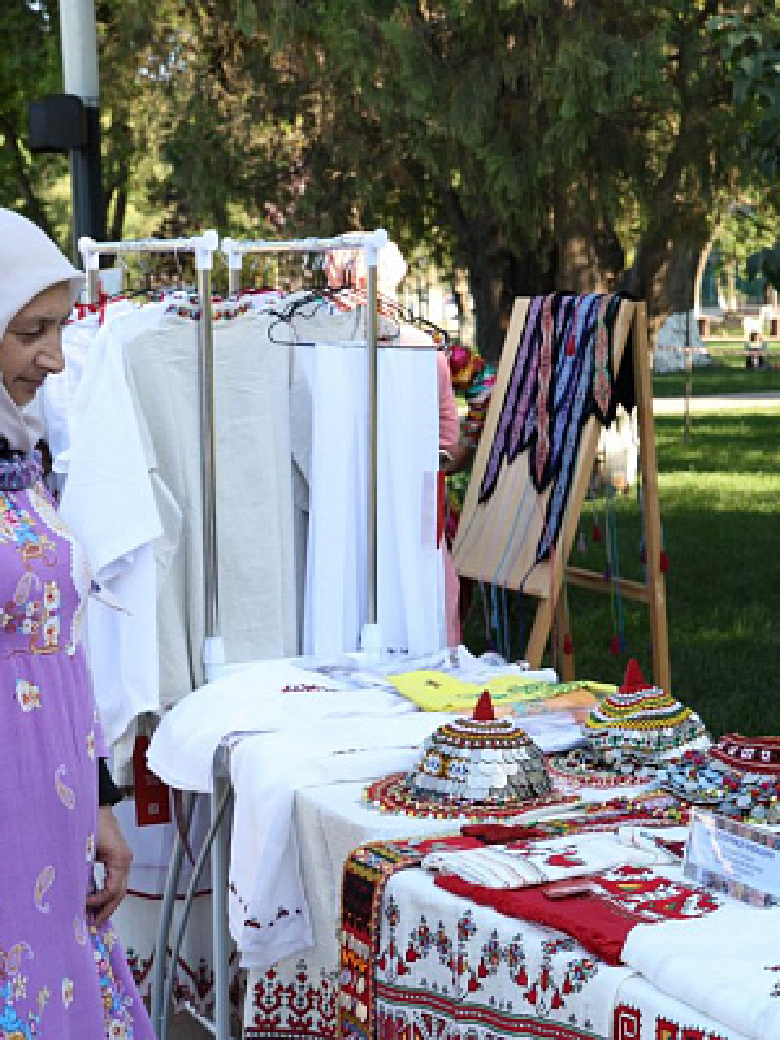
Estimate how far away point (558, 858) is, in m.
2.512
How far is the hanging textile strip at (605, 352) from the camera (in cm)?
535.9
